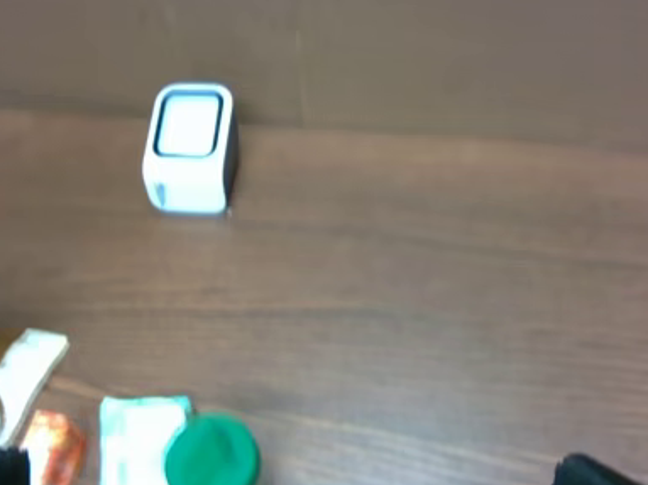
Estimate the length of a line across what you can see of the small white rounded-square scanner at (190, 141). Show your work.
Real size ~ 14.1 cm
Edges: (190, 83), (190, 213)
Size in pixels = 213 - 83 = 130 px
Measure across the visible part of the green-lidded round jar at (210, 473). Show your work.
Real size ~ 6.5 cm
Edges: (168, 484), (261, 461)
Size in pixels = sqrt((261 - 168)**2 + (484 - 461)**2) = 96 px
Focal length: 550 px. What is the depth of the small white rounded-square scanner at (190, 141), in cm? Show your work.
Depth = focal length * real size / size in pixels = 550 * 14.1 / 130 = 59.7 cm
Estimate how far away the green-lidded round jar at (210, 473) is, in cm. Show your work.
Depth = focal length * real size / size in pixels = 550 * 6.5 / 96 = 37.2 cm
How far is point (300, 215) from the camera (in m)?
0.603
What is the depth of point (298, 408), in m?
0.479
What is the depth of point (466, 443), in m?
0.447
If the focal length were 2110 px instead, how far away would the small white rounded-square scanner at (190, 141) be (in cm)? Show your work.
Depth = focal length * real size / size in pixels = 2110 * 14.1 / 130 = 228.9 cm
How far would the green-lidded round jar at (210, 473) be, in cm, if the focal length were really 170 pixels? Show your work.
Depth = focal length * real size / size in pixels = 170 * 6.5 / 96 = 11.5 cm
